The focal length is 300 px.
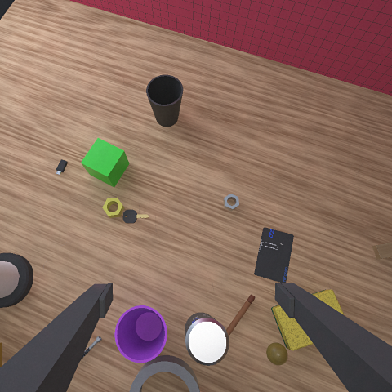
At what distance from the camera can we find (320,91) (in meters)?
0.65

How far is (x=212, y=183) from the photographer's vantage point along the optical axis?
0.57 meters

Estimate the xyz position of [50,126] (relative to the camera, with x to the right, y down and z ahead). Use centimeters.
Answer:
(-29.5, -14.2, 59.9)

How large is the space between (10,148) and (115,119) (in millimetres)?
217

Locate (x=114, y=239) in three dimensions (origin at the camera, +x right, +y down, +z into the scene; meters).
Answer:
(-0.146, 0.078, 0.534)

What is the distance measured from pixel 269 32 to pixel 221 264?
454 mm

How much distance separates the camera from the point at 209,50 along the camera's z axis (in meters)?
0.67

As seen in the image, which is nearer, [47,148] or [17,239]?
[17,239]

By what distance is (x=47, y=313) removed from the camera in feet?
1.61

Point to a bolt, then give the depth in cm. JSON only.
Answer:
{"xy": [91, 345], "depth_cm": 47.3}

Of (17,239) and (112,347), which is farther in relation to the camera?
(17,239)

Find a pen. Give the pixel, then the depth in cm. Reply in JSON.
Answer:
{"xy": [240, 315], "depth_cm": 49.7}

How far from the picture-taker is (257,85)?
2.118 ft

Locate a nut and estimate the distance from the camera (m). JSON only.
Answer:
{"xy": [233, 198], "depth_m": 0.559}

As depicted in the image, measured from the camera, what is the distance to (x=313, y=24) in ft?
1.85

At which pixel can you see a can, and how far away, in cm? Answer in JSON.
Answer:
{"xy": [206, 339], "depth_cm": 36.9}

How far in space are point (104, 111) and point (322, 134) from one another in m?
0.44

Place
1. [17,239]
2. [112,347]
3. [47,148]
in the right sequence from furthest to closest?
[47,148], [17,239], [112,347]

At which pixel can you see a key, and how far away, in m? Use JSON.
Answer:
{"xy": [132, 217], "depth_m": 0.544}

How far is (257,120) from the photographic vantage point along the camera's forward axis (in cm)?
62.0

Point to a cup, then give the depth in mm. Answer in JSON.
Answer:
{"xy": [141, 334], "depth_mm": 485}

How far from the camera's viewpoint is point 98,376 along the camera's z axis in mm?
467

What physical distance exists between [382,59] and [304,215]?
319 millimetres
